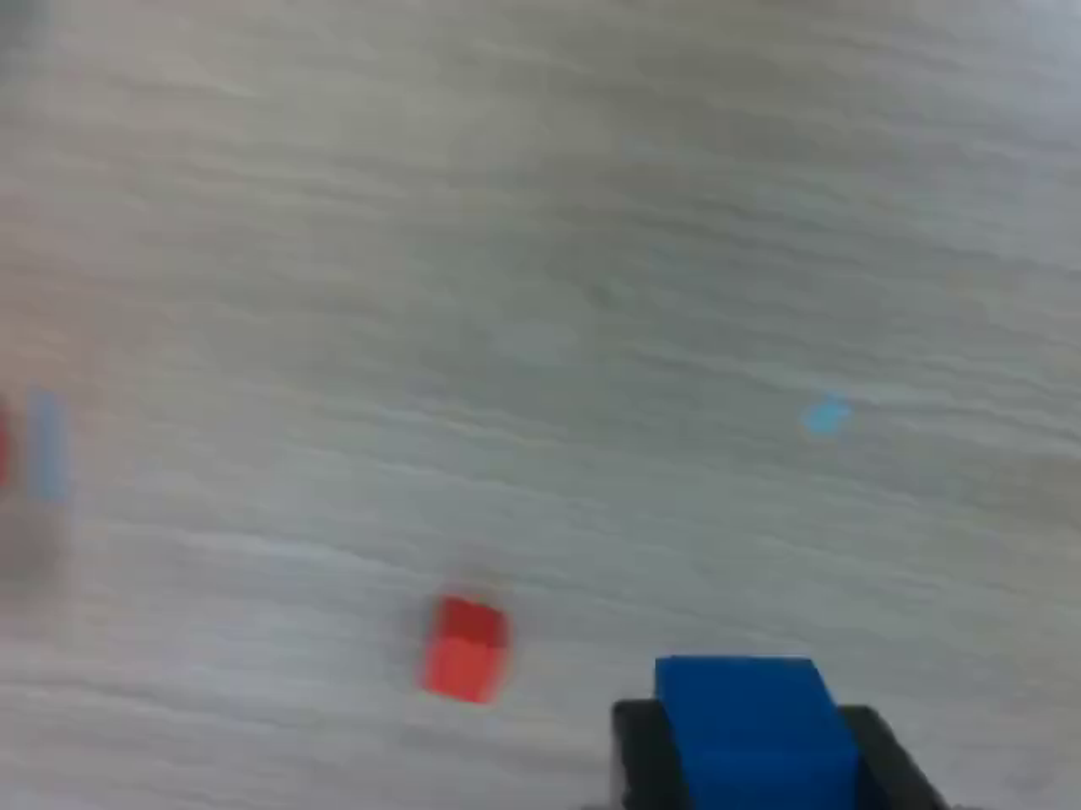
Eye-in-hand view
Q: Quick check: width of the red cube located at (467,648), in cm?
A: 2.8 cm
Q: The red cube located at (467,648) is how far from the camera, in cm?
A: 36.5 cm
